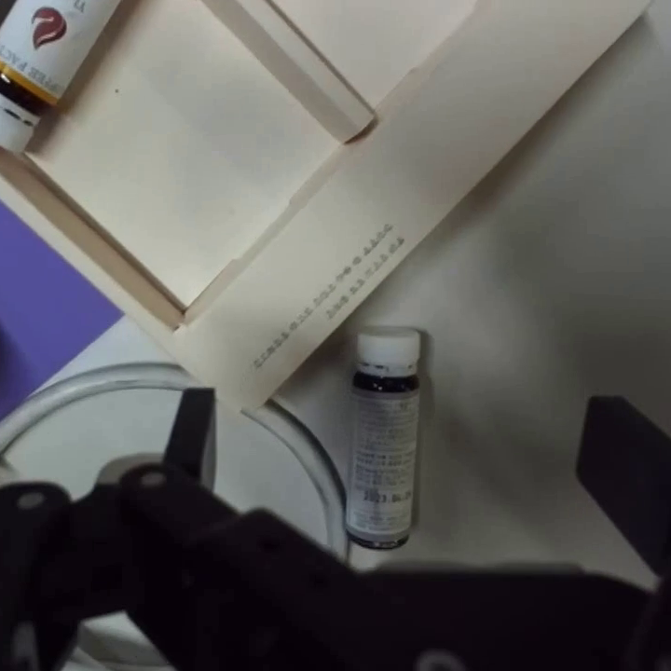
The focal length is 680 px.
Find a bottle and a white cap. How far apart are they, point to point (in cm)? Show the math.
Bottle: pixel (376, 501), depth ≈ 24.4 cm
White cap: pixel (389, 343), depth ≈ 23.7 cm
Difference across the image ≈ 5.7 cm
Depth difference = 24.4 − 23.7 = 0.7 cm
Distance = √(difference across the image² + depth difference²) = √(5.7² + 0.7²) = 5.7 cm
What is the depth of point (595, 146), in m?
0.243
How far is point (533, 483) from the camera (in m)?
0.270
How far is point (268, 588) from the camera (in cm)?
8.3
